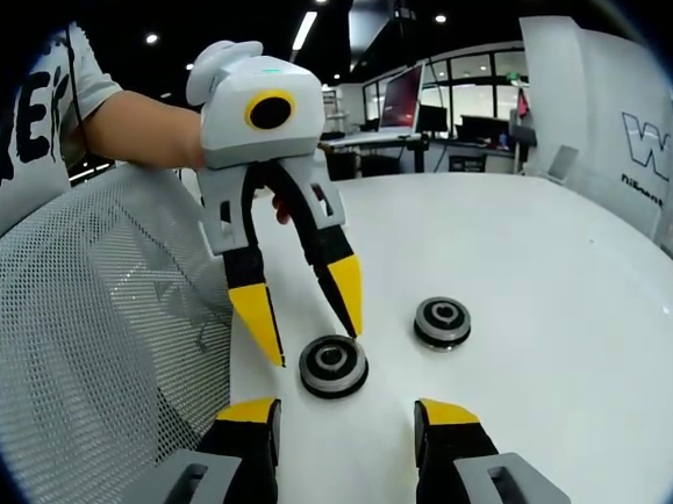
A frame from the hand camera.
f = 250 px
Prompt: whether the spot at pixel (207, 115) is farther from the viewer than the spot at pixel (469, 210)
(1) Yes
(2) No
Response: 2

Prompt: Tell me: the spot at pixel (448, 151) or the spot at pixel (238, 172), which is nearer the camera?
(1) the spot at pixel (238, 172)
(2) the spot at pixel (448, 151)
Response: 1

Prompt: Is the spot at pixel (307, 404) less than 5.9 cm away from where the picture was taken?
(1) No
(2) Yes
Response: 1

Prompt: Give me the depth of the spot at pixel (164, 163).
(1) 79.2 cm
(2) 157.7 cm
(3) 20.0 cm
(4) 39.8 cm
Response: 3

